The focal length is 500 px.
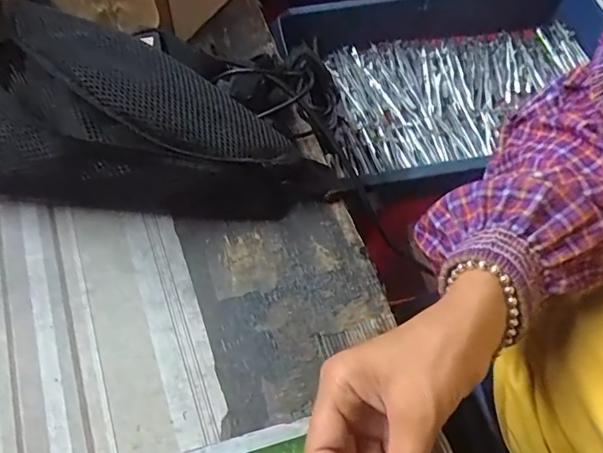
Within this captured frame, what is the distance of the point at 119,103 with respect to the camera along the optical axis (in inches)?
13.42

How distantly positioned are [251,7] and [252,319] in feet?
1.065

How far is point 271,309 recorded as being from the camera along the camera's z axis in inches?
13.74

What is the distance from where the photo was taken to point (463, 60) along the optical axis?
0.686 metres

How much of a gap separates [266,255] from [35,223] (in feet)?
0.600

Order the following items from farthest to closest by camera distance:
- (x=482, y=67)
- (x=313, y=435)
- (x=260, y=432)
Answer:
(x=482, y=67) → (x=260, y=432) → (x=313, y=435)

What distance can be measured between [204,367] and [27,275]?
0.151 meters

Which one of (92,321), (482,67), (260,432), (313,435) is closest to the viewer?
(313,435)

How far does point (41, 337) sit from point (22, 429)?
2.34 inches

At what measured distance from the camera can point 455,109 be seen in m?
0.648

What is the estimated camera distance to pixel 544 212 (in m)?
0.290

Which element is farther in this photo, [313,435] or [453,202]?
[453,202]

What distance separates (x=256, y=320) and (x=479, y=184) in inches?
6.65

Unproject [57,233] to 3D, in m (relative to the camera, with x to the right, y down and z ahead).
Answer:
(-0.186, 0.005, 0.377)

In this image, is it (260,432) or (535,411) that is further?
(535,411)

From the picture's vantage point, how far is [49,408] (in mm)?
309

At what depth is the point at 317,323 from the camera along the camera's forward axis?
0.344m

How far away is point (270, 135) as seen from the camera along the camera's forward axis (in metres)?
0.379

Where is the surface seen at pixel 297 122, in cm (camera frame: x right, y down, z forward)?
(-0.3, -9.0, 43.8)

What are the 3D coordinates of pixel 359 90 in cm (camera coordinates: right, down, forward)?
(7.3, -17.2, 64.6)

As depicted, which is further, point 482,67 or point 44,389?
point 482,67

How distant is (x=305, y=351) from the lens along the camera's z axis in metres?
0.334

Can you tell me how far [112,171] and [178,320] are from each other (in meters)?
0.112
